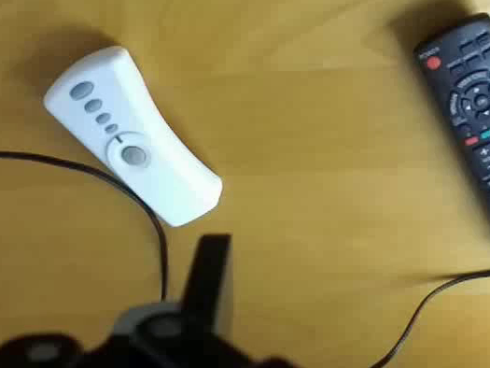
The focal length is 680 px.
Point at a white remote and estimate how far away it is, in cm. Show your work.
Pixel: (97, 97)
Opposite edges: (75, 64), (190, 222)
Size in the image = sqrt((190 - 75)**2 + (222 - 64)**2) = 195 px
Physical size ~ 12.8 cm
Distance = focal length * physical size / size in the image = 680 * 12.8 / 195 = 44.6 cm
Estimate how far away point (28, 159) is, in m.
0.477
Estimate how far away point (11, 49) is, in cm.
43.6
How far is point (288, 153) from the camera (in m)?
0.477
